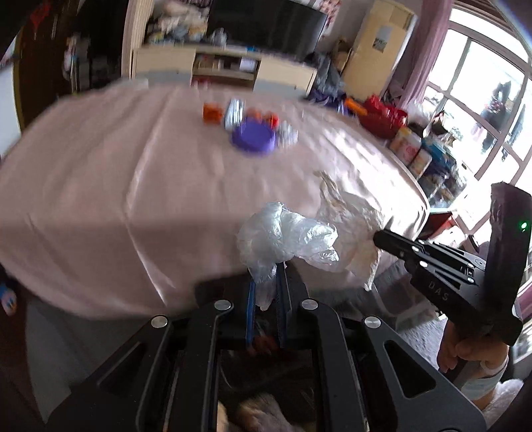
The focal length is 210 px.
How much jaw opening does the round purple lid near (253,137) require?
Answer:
about 7 cm
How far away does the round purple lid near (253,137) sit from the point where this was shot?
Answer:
about 31 cm
